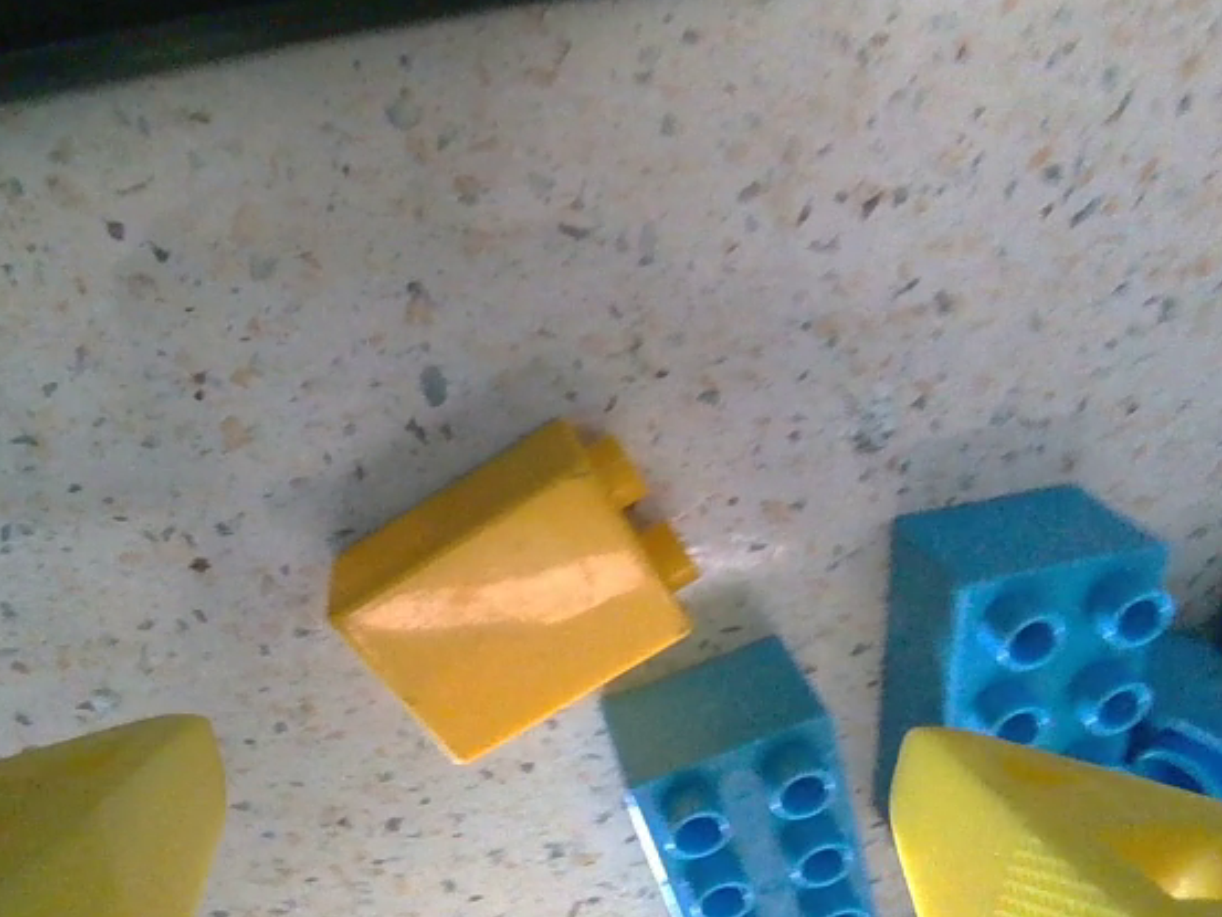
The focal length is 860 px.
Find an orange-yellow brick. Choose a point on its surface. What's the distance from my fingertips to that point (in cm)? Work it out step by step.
Where the fingertips would meet: at (555, 767), depth ≈ 9.3 cm
Orange-yellow brick: at (504, 588), depth ≈ 11.0 cm
Ahead = object depth - fingertip depth = 11.0 - 9.3 = 1.7 cm
Right of the fingertips ≈ -0.6 cm
Down from the fingertips ≈ -1.7 cm
Distance = √(ahead² + right² + down²) = √(1.7² + (-0.6)² + (-1.7)²) = 2.5 cm
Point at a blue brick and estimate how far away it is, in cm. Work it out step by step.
Position in the image: (763, 809)
Edges: (646, 856), (849, 803)
Size in pixels = √((849 - 646)² + (856 - 803)²) = 210 px
Real size ≈ 3.2 cm
Depth = focal length × real size / size in pixels = 860 × 3.2 / 210 = 13.1 cm
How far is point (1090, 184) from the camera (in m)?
0.116
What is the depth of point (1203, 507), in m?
0.142
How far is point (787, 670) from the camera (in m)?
0.134
